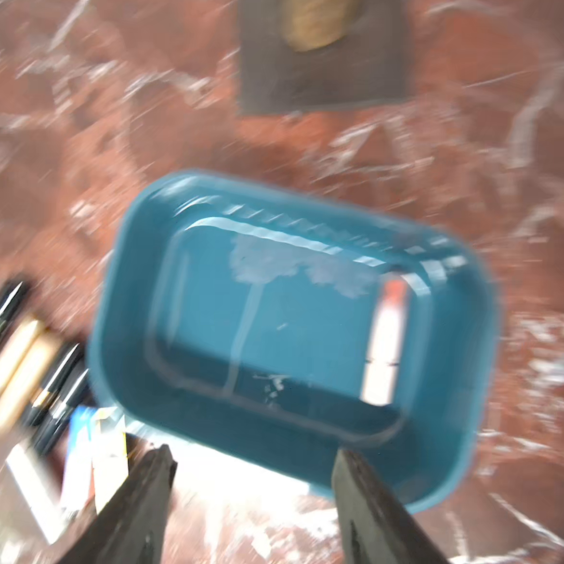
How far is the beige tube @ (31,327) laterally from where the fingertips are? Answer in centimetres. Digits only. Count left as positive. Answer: 18.9
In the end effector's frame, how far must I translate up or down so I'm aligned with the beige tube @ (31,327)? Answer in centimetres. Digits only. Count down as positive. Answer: 7.2
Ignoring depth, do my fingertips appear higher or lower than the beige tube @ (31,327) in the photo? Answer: lower
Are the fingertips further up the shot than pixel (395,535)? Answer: yes
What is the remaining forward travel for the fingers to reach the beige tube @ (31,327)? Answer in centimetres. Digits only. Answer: 16.6
